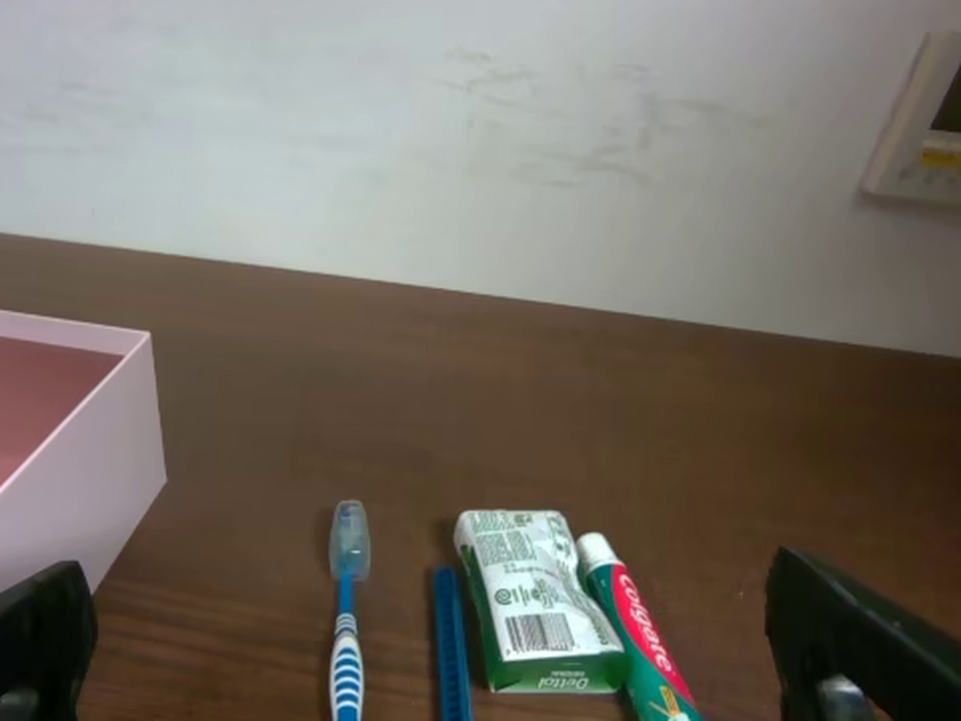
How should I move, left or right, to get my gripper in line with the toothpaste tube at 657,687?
Right.

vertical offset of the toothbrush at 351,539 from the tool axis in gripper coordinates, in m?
0.132 metres down.

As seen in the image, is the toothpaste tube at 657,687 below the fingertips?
Yes.

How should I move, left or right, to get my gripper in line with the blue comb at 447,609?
Right.

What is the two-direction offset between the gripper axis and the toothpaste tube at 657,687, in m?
0.099 metres to the right / 0.152 metres down.

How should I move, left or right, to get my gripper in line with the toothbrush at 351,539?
Left.

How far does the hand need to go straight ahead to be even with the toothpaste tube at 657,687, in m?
0.106 metres.

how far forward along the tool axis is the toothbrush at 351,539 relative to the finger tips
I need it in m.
0.169 metres.

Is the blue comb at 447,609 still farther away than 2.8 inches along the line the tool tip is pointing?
Yes.

